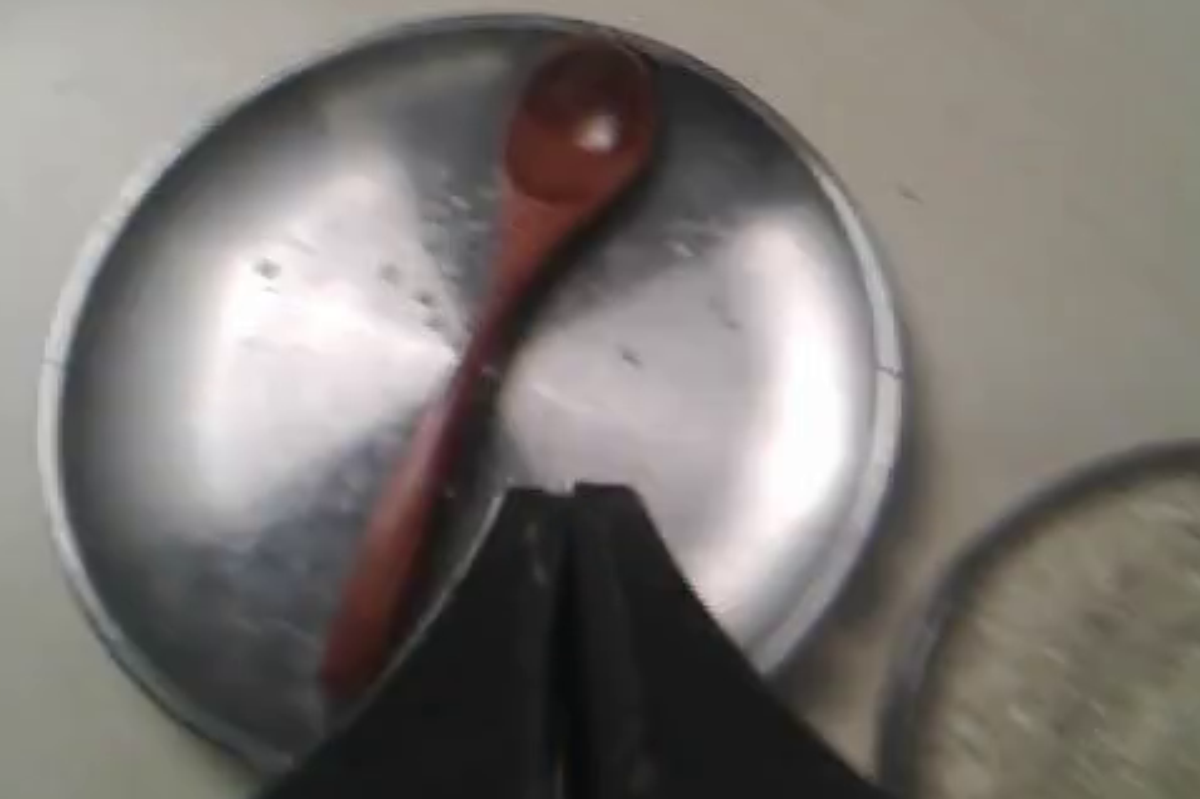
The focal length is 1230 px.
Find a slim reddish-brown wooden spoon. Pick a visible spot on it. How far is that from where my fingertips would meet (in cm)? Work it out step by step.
Where the fingertips would meet: at (573, 573), depth ≈ 12.0 cm
Slim reddish-brown wooden spoon: at (578, 144), depth ≈ 32.2 cm
Forward = object depth - fingertip depth = 32.2 - 12.0 = 20.2 cm
Right of the fingertips ≈ 0.0 cm
Down from the fingertips ≈ -5.8 cm
Total distance = √(forward² + right² + down²) = √(20.2² + 0.0² + (-5.8)²) = 21.0 cm
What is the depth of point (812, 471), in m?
0.289
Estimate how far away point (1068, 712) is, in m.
0.227
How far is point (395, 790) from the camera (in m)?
0.068
